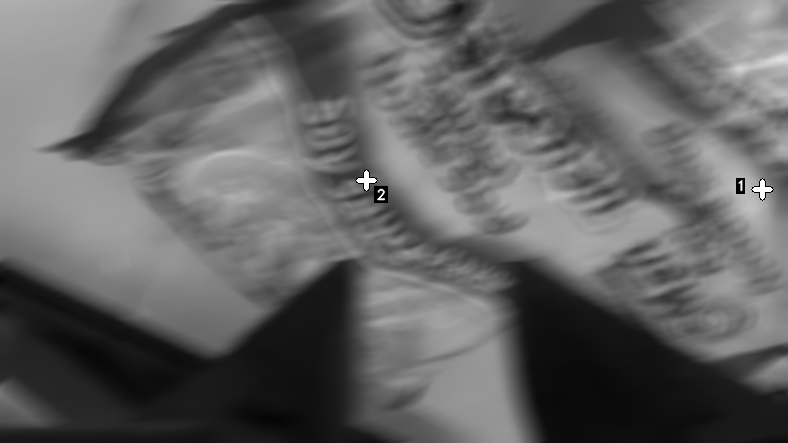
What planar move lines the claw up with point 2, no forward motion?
1.2cm left; 0.4cm up
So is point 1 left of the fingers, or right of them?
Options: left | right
right
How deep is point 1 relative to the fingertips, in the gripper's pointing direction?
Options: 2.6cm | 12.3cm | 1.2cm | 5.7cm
5.7cm
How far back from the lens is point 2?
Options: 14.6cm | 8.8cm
14.6cm
